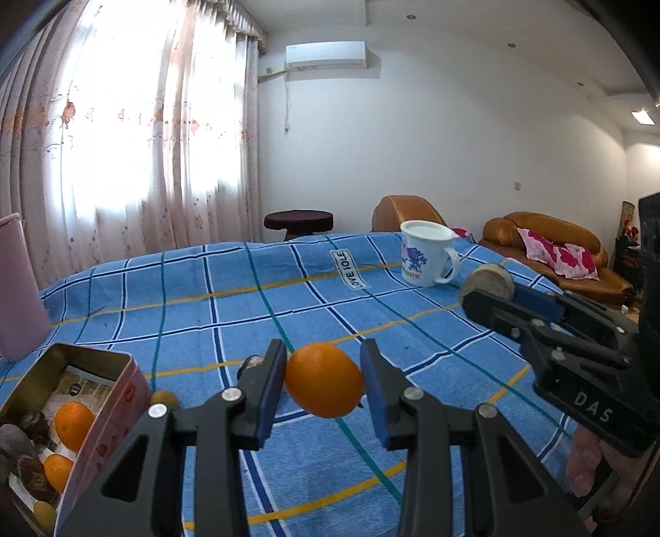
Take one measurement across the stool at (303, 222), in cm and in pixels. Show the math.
True size ≈ 56.1 cm
Endpoints: (267, 228), (333, 218)
Apparent size = sqrt((333 - 267)^2 + (228 - 218)^2) = 67 px
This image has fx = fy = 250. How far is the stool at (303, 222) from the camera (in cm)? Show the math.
Depth = focal length * true size / apparent size = 250 * 56.1 / 67 = 209.3 cm
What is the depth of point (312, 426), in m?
0.175
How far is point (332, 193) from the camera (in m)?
2.401
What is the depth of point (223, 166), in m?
1.809
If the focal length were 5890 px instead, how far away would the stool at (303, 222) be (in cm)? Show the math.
Depth = focal length * true size / apparent size = 5890 * 56.1 / 67 = 4931.8 cm
